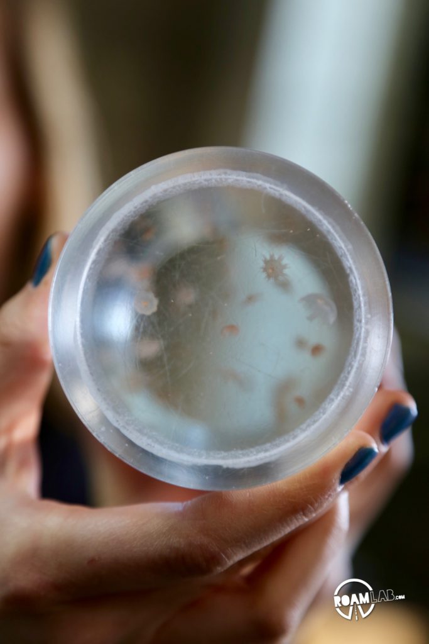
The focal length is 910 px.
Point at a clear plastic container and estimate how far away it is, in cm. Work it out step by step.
Position in the image: (219, 317)
Endpoints: (65, 387), (376, 248)
Apparent size = √((376 − 65)² + (387 − 248)²) = 341 px
True size ≈ 7.0 cm
Distance from the camera = focal length × true size / apparent size = 910 × 7.0 / 341 = 18.7 cm
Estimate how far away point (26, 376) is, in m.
0.212
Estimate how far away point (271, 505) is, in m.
0.187
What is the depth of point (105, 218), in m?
0.188
